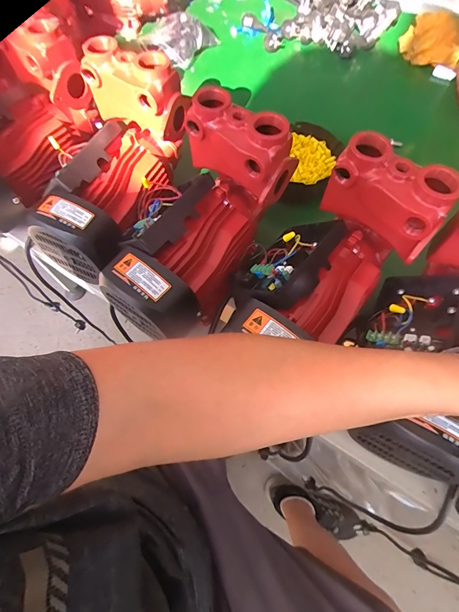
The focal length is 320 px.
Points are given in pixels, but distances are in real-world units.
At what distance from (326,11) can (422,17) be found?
0.194m

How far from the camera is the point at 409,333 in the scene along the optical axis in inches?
12.86

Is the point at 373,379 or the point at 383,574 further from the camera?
the point at 383,574

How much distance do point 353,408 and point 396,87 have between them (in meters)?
0.817

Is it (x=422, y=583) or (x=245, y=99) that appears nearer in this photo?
(x=245, y=99)

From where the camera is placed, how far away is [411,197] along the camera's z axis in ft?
0.973

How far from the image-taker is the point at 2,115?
466 mm

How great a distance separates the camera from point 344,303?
0.341 meters

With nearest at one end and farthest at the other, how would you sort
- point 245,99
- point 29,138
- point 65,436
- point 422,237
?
point 65,436
point 422,237
point 29,138
point 245,99

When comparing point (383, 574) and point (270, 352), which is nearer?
point (270, 352)

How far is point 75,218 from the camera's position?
37.9 centimetres

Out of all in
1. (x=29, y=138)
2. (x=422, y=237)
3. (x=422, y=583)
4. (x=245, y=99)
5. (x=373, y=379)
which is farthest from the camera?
(x=422, y=583)

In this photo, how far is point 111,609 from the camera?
0.236 meters

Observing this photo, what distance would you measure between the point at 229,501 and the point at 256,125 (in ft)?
1.792

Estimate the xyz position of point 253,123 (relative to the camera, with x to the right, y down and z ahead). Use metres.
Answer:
(0.025, -0.186, 0.321)

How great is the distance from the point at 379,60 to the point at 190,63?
1.400ft

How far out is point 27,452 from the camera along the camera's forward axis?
0.168 m

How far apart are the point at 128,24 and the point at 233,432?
2.770 ft

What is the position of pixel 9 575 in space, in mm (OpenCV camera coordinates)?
(-119, 146, 171)

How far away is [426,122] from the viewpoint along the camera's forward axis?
0.723 metres

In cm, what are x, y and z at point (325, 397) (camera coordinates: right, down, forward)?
(6.6, 6.3, 21.7)

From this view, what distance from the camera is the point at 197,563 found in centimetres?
41.4

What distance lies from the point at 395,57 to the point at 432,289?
65.9 centimetres
